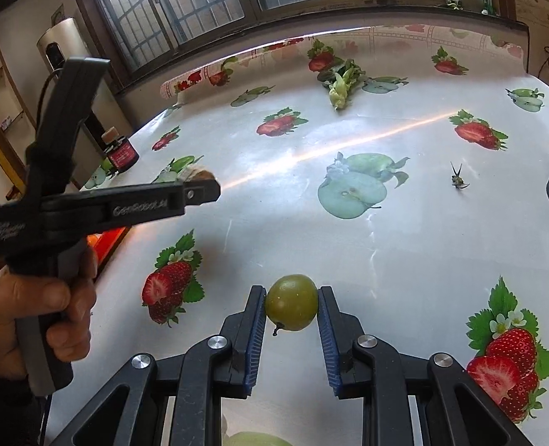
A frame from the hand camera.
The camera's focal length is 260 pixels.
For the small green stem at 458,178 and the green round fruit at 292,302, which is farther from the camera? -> The small green stem is further away.
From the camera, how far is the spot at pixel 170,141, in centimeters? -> Roughly 46.1 cm.
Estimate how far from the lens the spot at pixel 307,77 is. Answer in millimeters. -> Looks like 467 mm.
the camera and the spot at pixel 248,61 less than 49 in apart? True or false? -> True
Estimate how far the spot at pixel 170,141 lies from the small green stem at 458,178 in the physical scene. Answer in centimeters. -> Estimated: 47.9 cm.
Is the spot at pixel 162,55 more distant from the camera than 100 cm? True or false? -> True
